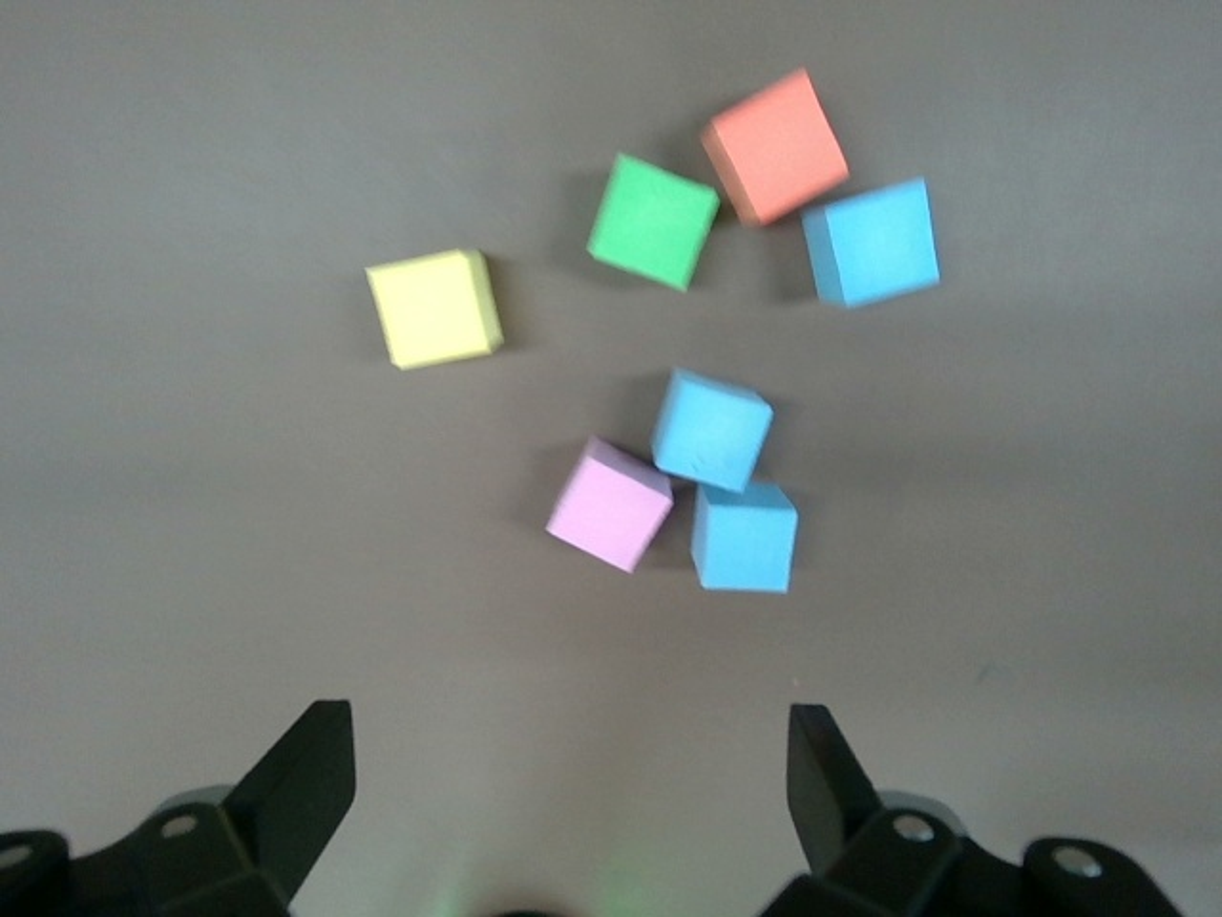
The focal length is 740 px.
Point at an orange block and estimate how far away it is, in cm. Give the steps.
Pixel: (774, 151)
Edges: (748, 98), (804, 203)
Span in the image = sqrt((804 - 748)^2 + (203 - 98)^2) = 119 px
True span: about 6.9 cm
Depth = focal length * true span / span in the image = 740 * 6.9 / 119 = 42.9 cm
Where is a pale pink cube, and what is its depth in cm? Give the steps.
Pixel: (608, 514)
Edges: (568, 483), (658, 530)
Span in the image = sqrt((658 - 568)^2 + (530 - 483)^2) = 102 px
True span: about 6.9 cm
Depth = focal length * true span / span in the image = 740 * 6.9 / 102 = 50.1 cm
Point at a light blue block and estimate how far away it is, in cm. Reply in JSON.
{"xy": [745, 533], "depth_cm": 50.3}
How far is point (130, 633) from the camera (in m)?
0.587
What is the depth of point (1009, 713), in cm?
62.0
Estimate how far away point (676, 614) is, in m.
0.591
